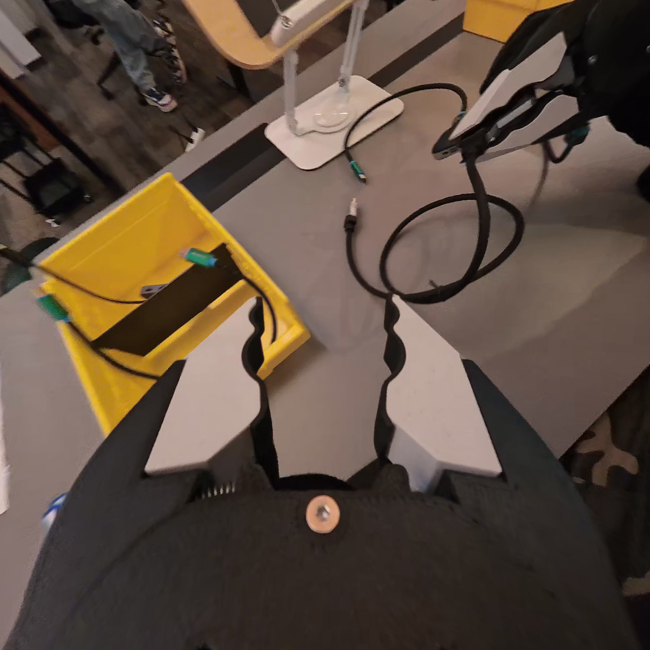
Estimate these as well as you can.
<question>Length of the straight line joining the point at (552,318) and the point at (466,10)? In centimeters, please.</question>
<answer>Approximately 61.8 cm.</answer>
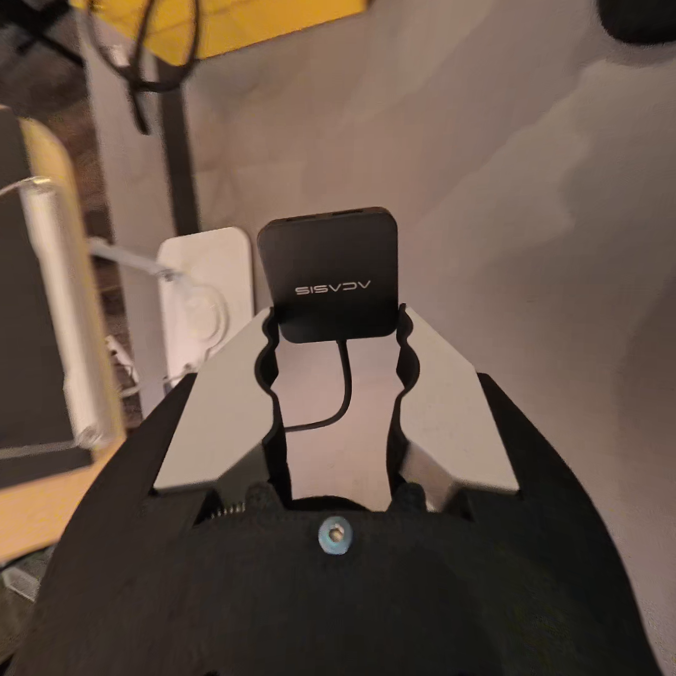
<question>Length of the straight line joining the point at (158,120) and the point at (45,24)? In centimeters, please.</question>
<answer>Approximately 223.8 cm.</answer>
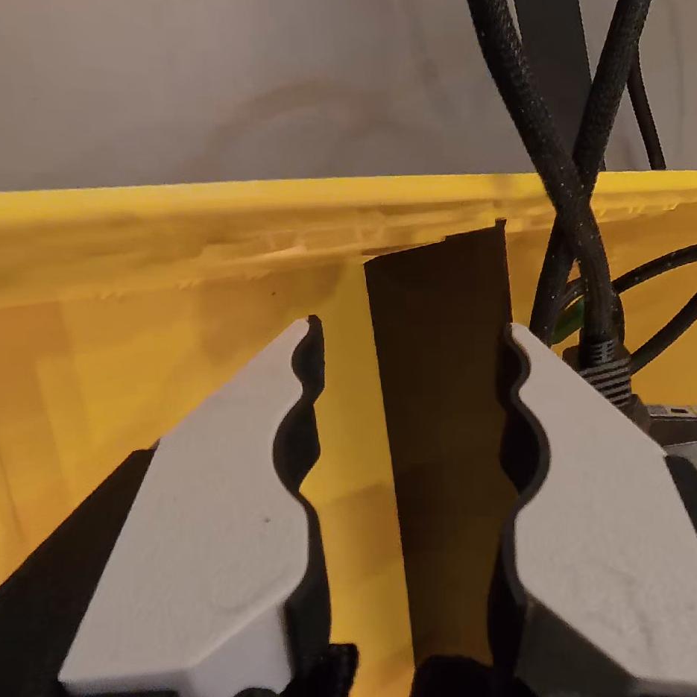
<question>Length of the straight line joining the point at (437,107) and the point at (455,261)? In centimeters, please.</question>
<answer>Approximately 9.7 cm.</answer>
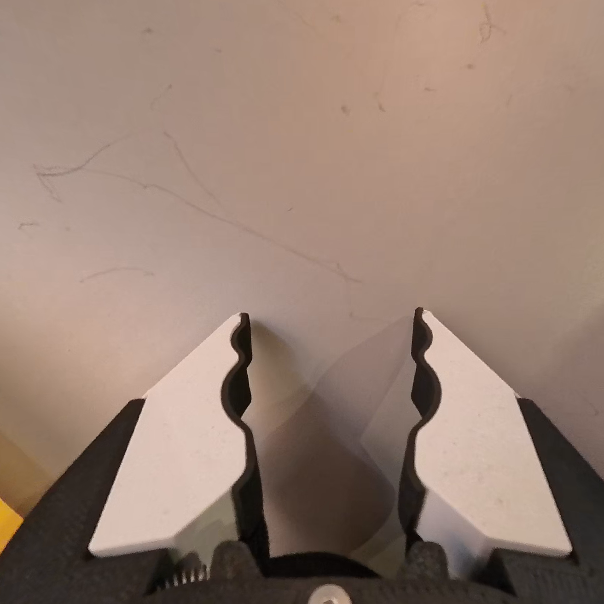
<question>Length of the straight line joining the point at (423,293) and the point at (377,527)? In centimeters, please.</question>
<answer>Approximately 9.5 cm.</answer>
